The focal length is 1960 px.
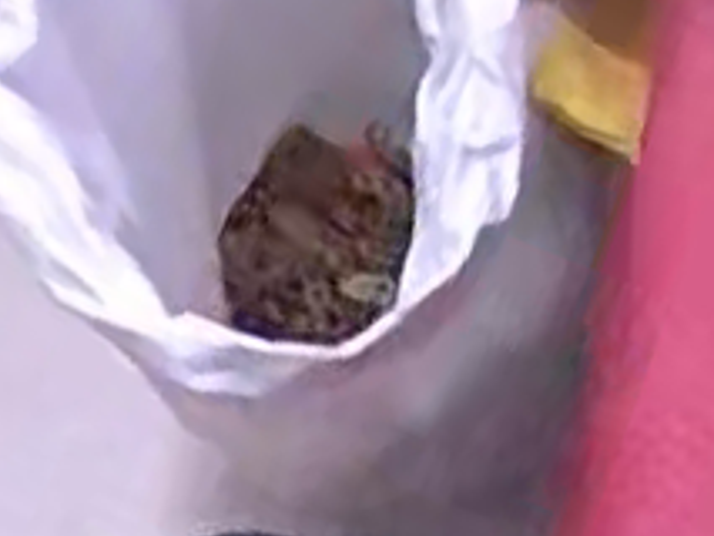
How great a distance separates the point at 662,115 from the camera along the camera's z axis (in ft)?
1.576

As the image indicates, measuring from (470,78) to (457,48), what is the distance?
0.039 feet

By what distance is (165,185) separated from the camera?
821 millimetres

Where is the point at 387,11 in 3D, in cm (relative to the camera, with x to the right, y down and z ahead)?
(1.3, -11.1, 84.8)

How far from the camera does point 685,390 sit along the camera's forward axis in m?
0.458

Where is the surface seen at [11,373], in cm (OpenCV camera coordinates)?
(-17.3, 5.3, 101.8)

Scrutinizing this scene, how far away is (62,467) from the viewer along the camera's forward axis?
1014mm

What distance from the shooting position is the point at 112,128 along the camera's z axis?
2.584ft

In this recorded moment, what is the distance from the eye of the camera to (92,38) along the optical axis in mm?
779

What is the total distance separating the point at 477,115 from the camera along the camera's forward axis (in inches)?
27.20

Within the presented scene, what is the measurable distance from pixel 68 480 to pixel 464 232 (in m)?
0.411

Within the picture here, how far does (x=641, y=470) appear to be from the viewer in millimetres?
449

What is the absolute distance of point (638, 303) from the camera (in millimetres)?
467

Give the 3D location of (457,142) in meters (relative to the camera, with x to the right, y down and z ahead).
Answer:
(0.035, -0.044, 0.686)
